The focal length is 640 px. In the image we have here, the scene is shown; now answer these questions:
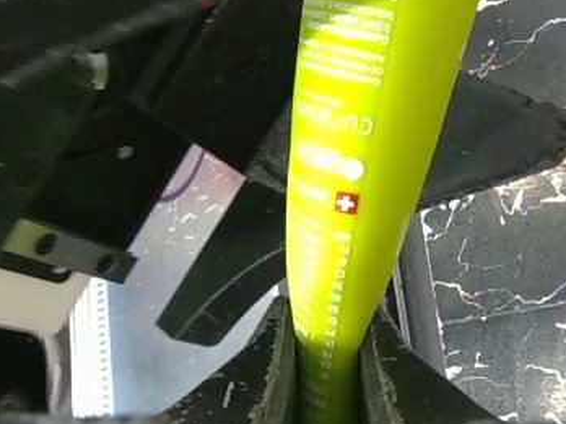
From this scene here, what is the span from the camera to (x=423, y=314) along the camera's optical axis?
1.466 ft

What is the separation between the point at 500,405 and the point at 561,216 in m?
0.126

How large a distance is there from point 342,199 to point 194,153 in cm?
60.3

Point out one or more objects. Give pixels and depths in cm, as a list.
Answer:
- lime green toothpaste tube (373,114): 9.8 cm

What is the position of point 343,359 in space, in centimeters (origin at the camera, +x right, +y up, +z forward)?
(1.1, -2.7, 11.3)

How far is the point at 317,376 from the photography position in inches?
4.49

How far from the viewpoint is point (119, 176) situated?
17.3cm

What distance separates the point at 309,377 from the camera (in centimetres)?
11.5

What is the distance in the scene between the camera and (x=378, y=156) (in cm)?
10.0

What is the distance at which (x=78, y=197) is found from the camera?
168 millimetres

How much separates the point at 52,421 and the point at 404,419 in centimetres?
5.2

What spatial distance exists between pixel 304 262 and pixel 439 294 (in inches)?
13.66

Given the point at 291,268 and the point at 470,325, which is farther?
the point at 470,325

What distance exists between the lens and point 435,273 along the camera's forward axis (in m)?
0.442

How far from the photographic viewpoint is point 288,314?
0.126 meters

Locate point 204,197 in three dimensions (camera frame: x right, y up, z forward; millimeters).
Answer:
(-80, 15, 673)

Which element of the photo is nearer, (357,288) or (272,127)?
(357,288)

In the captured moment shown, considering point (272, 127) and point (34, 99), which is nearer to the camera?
point (34, 99)
